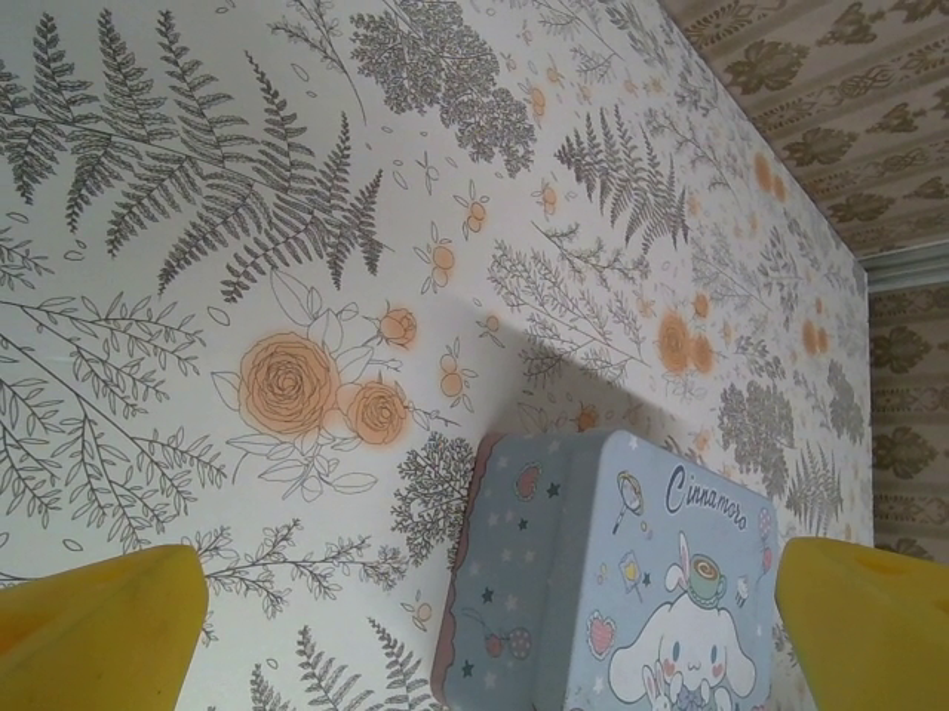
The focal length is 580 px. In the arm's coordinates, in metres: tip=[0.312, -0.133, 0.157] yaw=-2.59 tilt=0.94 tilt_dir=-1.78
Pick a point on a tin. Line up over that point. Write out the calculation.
Tin: at (623, 593)
Going straight down, the gripper lands at: (202, 512)
Offset right in the image ≈ 0.135 m
Offset up in the image ≈ -0.036 m
Image right, in the arm's axes = (cos(yaw), sin(yaw)) = (cos(-2.59), sin(-2.59)) = (-0.852, -0.524)
Image up, in the arm's axes = (-sin(yaw), cos(yaw)) = (0.524, -0.852)
Move = offset right * image right + offset up * image up = 0.135 * (-0.852, -0.524) + (-0.036) * (0.524, -0.852) = (-0.134, -0.040) m
Target = tip + move = (0.312, -0.133) + (-0.134, -0.040) = (0.178, -0.173) m
Length of the move = sqrt((-0.134)^2 + (-0.040)^2) = 0.140 m
Lined up before the move (within 0.02 m)? 0.140 >= 0.02, so no
